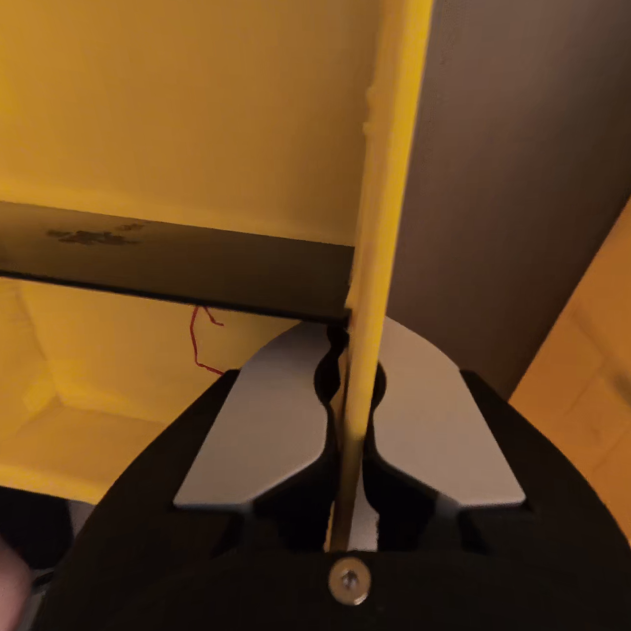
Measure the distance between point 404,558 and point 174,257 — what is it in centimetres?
11.3

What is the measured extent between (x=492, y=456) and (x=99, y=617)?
0.069m

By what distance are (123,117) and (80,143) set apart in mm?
23

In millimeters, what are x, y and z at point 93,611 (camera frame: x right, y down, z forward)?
(-31, 42, 53)

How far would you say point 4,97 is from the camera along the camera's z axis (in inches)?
6.44

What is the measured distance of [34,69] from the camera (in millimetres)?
157

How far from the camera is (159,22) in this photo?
14.1 cm

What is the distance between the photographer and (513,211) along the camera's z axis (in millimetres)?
140

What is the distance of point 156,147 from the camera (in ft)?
0.527

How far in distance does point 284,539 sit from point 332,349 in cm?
5.0

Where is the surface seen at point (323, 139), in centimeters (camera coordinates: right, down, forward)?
(0.5, -6.8, 14.4)

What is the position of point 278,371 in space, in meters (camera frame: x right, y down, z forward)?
(-0.009, 0.015, 0.097)

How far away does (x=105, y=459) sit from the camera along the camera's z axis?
20.4 cm

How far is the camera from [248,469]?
0.071 m

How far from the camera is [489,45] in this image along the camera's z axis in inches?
4.84

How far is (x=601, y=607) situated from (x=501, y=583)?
1.5 cm

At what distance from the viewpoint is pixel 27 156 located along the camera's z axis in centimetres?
17.2

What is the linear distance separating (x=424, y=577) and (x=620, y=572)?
0.031m
